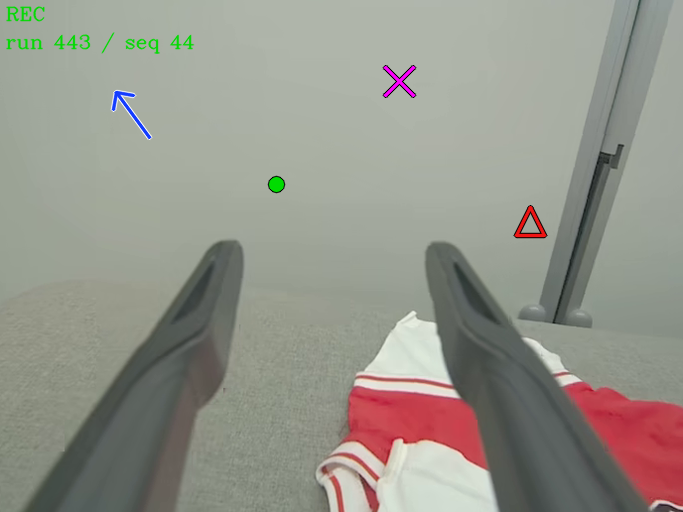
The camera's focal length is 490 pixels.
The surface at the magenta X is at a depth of 26.5 inches.
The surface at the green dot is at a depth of 29.7 inches.
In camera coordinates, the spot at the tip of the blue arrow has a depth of 28.7 inches.
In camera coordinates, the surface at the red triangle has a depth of 28.8 inches.
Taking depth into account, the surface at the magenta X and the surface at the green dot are 9.5 inches apart.
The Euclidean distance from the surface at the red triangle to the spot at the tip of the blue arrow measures 26.0 inches.
